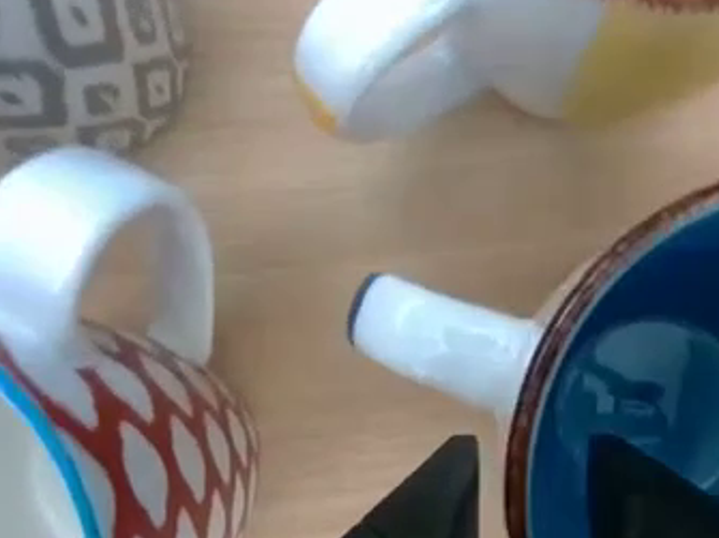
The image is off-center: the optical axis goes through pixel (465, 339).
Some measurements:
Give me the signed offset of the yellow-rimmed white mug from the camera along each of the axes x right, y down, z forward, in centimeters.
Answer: -0.3, -5.4, 11.9
